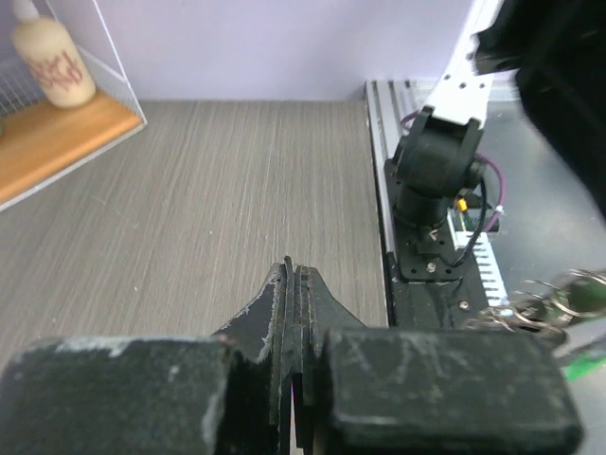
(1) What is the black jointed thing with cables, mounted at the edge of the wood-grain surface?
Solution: It looks like the base of a robot arm.
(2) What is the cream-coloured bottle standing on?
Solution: It is standing on an orange-brown wooden board or shelf.
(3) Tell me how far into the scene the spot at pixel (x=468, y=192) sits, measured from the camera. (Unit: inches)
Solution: 20.0 in
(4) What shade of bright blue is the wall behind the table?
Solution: It isn't bright blue; it's pale lilac-grey.
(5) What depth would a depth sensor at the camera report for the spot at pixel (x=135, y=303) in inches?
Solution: 16.6 in
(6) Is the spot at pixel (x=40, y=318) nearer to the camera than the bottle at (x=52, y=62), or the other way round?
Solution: the spot at pixel (x=40, y=318)
